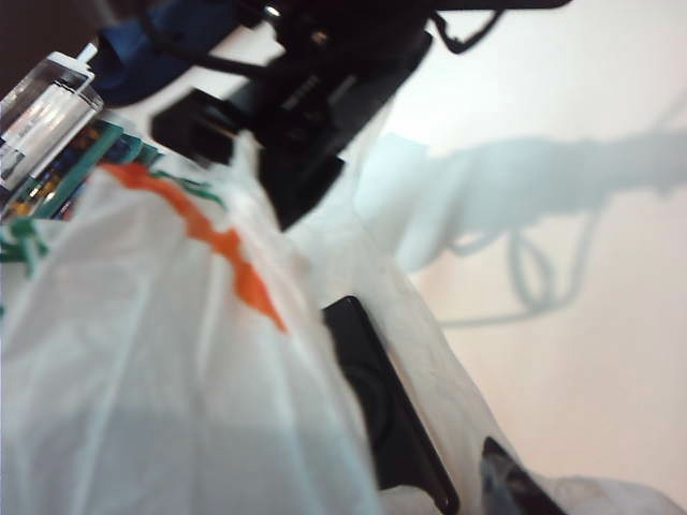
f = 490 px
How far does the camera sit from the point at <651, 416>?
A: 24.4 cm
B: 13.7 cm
A
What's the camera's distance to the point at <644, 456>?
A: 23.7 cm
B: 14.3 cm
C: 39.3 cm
A
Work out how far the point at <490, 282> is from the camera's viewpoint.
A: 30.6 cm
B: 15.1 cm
A
